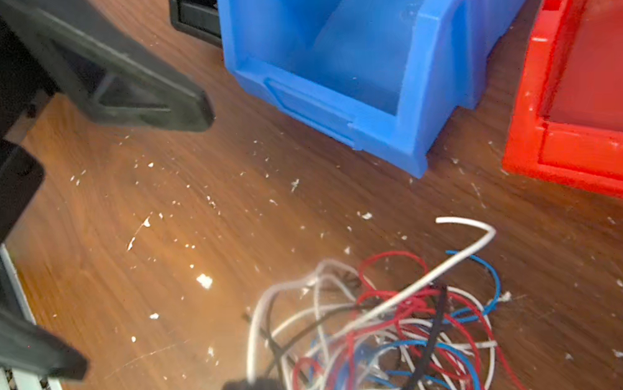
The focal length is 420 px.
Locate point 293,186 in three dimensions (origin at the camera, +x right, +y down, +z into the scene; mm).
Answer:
(-15, -6, 314)

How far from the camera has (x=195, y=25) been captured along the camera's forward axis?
36.3 cm

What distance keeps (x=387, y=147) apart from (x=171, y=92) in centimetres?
14.7

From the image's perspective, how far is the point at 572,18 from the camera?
0.255 metres

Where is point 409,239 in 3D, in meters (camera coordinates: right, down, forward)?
(0.057, 0.025, 0.277)

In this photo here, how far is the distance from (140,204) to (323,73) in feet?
0.625

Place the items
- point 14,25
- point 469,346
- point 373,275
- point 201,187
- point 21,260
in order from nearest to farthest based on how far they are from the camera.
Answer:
1. point 14,25
2. point 469,346
3. point 373,275
4. point 201,187
5. point 21,260

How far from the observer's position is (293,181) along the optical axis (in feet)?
1.037

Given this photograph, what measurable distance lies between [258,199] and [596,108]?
213 mm

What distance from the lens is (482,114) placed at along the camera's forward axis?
0.293m

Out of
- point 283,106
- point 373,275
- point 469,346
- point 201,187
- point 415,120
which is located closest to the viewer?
point 415,120

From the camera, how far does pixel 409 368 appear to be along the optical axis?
0.249 meters

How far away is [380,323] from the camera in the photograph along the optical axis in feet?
0.854

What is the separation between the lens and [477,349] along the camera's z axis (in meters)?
0.245

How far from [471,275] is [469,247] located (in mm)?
15

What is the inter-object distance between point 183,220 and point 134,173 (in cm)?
8.1

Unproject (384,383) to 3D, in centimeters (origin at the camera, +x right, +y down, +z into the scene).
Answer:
(3.7, 9.6, 25.0)

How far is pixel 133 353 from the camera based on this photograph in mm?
303

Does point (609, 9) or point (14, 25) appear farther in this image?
point (609, 9)

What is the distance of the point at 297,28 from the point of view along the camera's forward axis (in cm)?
33.5

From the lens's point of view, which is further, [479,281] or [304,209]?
[304,209]

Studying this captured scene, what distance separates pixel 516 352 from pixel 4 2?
0.267 m

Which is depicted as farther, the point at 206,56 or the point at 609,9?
the point at 206,56
